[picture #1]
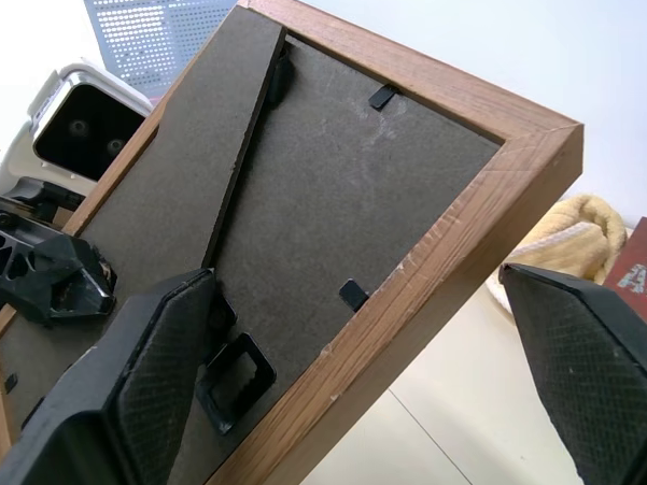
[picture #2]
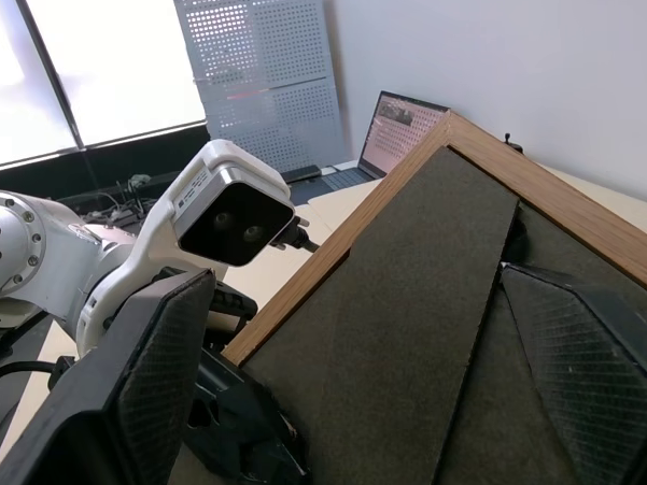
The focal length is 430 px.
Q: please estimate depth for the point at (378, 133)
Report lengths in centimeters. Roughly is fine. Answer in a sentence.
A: The point at (378, 133) sits about 106 cm away.
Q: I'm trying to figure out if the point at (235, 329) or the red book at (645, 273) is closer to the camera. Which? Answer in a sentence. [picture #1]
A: The point at (235, 329) is in front.
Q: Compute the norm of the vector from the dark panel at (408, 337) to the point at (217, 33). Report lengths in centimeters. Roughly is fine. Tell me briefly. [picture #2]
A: ~127 cm
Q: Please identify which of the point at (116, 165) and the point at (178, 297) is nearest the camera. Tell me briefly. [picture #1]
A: The point at (178, 297), it seems.
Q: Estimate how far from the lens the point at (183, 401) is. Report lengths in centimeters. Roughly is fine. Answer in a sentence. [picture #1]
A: The depth is 8 cm.
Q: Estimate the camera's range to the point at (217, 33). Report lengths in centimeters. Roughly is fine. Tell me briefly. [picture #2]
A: 118 cm from the camera.
